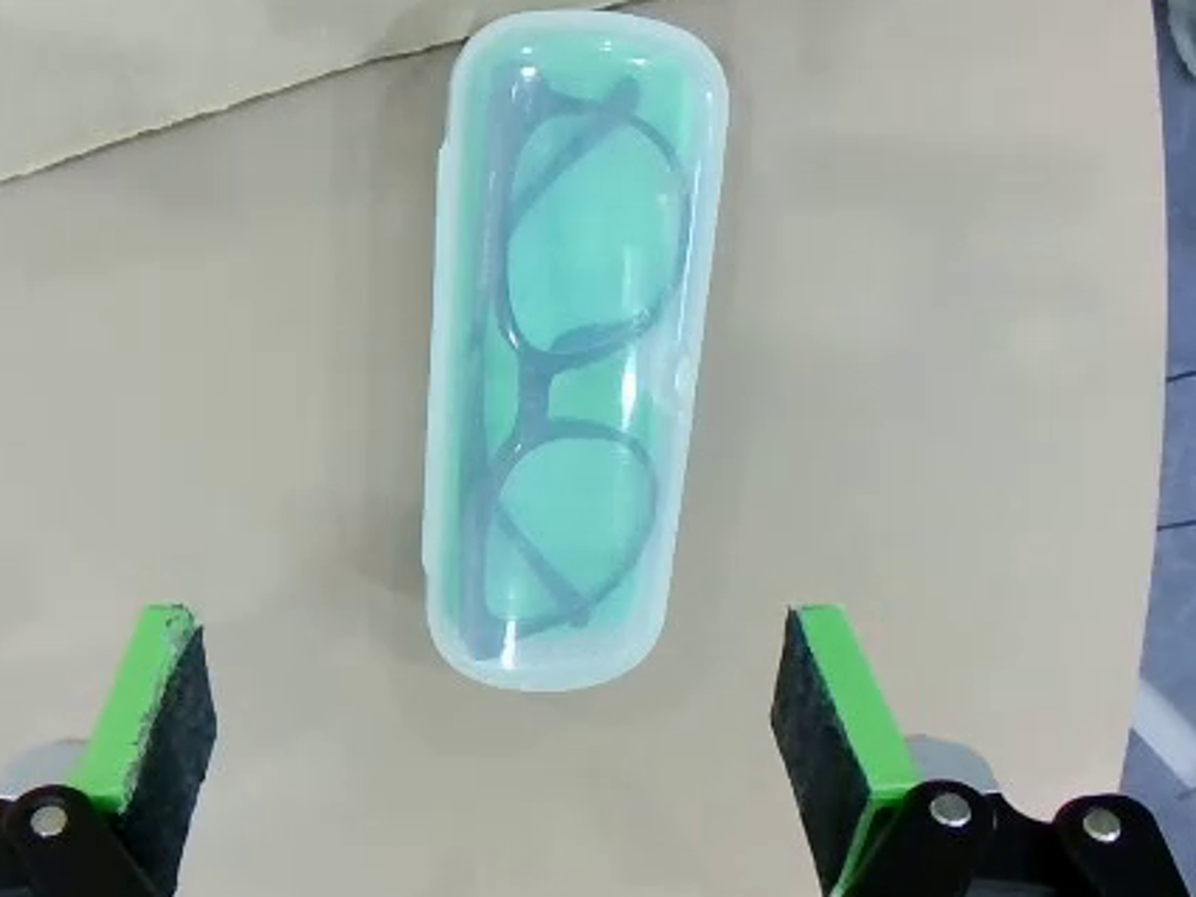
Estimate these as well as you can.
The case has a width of 6 cm.
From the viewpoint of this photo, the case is 22 cm away.
